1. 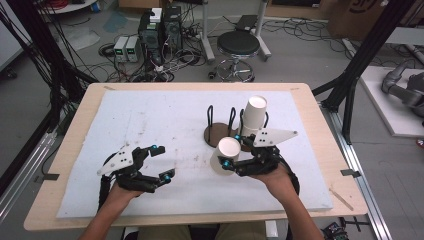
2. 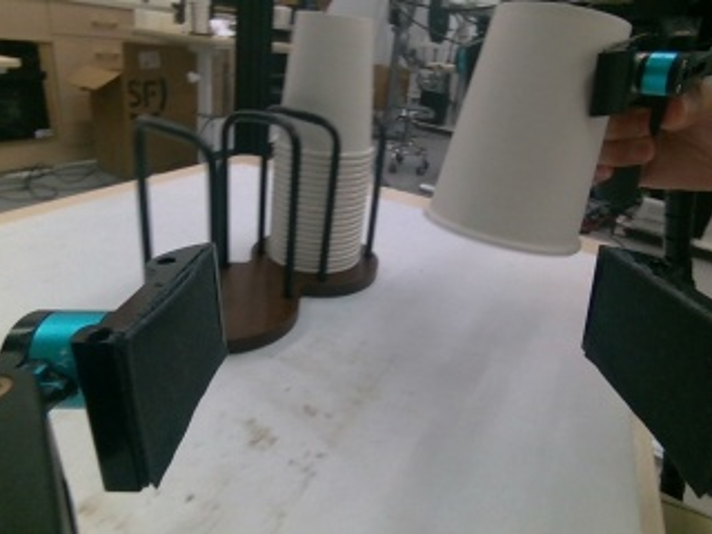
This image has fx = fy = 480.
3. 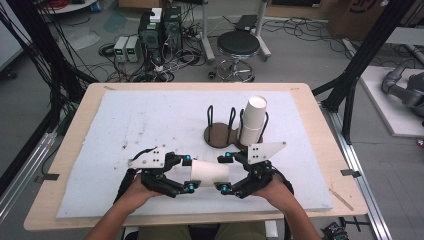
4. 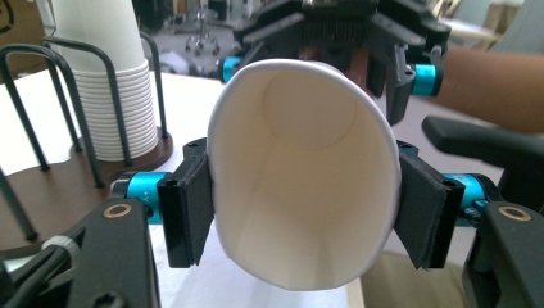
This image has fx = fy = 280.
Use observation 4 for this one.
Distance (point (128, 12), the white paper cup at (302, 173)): 23.3 cm.
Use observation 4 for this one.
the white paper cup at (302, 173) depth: 13.0 cm.
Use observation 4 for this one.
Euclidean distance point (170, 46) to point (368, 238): 360.2 cm.
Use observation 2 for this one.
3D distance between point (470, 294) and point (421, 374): 12.6 cm.
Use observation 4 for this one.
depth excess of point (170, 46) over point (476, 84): 295.2 cm.
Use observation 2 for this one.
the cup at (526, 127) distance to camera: 18.5 cm.
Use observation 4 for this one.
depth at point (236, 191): 10.2 cm.
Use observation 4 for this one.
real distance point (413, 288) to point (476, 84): 23.0 cm.
